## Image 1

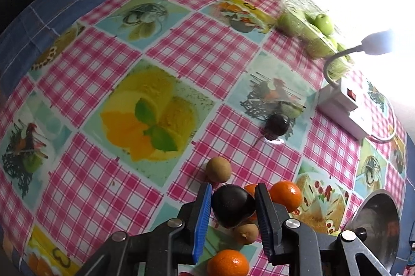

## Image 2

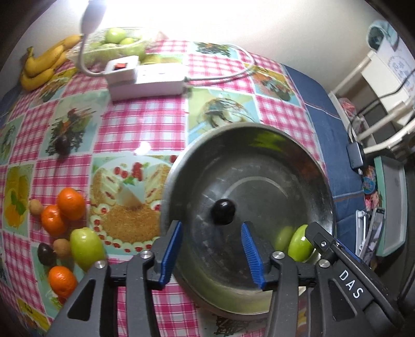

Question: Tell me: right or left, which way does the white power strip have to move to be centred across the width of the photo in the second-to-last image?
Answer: Left

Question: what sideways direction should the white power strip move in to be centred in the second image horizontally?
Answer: Right

